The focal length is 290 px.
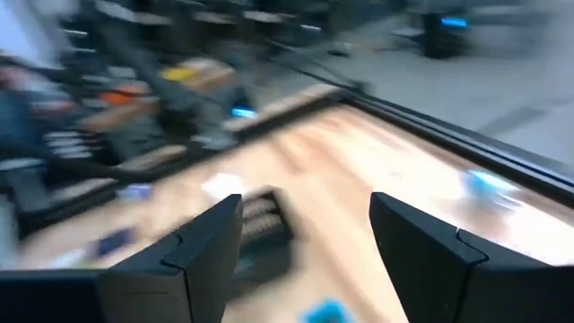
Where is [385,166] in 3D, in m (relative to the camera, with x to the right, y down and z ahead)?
(0.153, 0.010, 0.445)

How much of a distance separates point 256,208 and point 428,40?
3.547 meters

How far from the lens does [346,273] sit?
307 mm

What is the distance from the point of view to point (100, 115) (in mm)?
1582

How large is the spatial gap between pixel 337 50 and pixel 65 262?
4.653 metres

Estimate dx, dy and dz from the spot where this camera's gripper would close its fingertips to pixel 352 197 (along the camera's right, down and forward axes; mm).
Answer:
(84, 34, 297)

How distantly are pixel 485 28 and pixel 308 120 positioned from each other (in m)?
3.413

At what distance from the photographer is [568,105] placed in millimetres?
1815

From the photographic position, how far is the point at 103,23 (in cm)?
54.7

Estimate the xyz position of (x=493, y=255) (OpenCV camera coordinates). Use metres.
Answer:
(0.043, 0.020, 0.060)

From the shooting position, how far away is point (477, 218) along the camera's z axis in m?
0.314

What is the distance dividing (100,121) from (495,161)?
1.775m

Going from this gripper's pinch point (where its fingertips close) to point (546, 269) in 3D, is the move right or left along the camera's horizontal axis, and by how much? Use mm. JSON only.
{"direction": "right", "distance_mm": 28}

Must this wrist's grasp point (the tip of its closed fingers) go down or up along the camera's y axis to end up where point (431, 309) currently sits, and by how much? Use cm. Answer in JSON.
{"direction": "down", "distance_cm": 1.8}

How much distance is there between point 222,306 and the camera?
0.276ft

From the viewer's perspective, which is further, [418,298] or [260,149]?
[260,149]

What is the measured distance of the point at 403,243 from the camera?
0.082 m

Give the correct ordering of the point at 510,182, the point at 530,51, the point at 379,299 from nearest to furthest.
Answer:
the point at 379,299, the point at 510,182, the point at 530,51

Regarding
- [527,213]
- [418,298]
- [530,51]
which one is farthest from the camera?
[530,51]

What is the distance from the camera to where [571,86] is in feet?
6.519

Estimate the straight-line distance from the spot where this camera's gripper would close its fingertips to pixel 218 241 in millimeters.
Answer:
42

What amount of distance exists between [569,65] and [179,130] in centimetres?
298.7

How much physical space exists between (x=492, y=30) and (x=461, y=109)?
5.387 ft

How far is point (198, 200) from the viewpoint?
20.63 inches

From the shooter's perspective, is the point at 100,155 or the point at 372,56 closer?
the point at 100,155

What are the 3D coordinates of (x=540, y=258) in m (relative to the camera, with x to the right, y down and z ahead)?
(0.229, 0.089, 0.259)

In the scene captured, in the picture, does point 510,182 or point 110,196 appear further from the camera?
point 110,196
